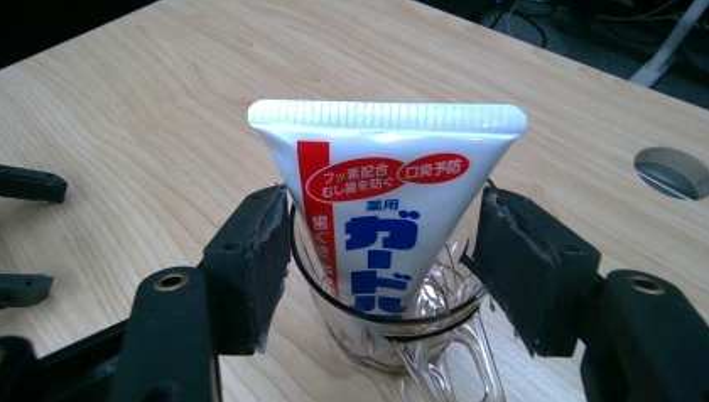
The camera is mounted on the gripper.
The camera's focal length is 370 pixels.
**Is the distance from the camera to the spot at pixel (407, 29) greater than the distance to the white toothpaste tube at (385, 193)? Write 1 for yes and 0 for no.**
1

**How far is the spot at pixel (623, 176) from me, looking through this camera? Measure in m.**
0.260 metres

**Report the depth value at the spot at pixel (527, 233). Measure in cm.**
8.1 centimetres

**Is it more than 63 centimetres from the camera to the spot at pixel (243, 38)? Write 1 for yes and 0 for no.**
0

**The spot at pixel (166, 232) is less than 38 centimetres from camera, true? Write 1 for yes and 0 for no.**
1

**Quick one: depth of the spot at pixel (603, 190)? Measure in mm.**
254 millimetres

